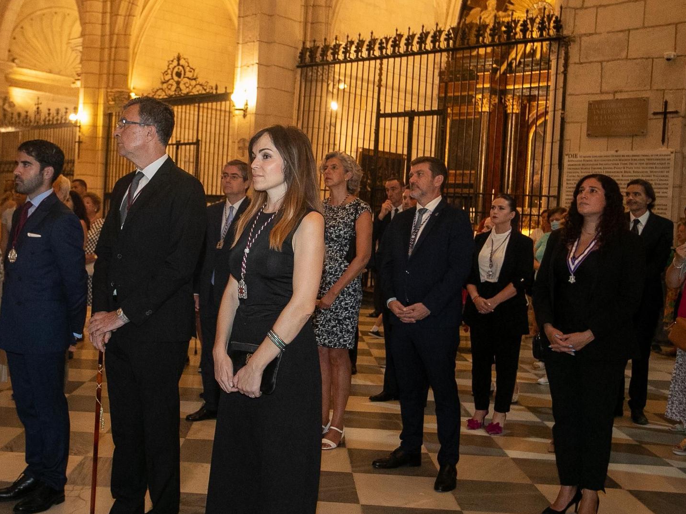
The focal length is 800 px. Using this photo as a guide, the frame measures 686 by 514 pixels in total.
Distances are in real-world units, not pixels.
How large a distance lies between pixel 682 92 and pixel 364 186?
515 centimetres

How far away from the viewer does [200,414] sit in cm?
505

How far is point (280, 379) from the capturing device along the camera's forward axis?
2.37m

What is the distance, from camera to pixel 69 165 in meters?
18.9

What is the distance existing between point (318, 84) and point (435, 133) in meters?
4.01

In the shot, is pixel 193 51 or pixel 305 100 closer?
pixel 305 100

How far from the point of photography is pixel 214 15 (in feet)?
63.0

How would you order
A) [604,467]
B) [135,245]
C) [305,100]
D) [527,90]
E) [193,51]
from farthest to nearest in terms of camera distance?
[193,51]
[527,90]
[305,100]
[604,467]
[135,245]

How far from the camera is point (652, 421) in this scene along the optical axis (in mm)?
5797

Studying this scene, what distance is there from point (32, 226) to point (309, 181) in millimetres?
1575

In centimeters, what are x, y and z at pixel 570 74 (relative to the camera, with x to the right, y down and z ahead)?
(267, -215, 962)

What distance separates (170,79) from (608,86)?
10.6m

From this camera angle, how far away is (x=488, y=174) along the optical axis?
15000mm

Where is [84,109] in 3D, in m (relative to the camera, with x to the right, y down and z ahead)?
(-5.47, -3.13, 16.91)

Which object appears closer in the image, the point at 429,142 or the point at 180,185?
the point at 180,185

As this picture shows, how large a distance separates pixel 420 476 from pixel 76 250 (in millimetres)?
2057

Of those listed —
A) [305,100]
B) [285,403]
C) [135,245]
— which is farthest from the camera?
[305,100]

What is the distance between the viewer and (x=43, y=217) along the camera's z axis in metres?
3.45

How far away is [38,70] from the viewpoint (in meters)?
22.3

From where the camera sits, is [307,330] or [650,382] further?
[650,382]

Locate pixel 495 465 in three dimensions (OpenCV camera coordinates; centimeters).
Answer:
(84, 115, 444)

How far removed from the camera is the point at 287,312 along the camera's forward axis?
232 centimetres

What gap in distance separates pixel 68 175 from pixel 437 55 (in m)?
8.78
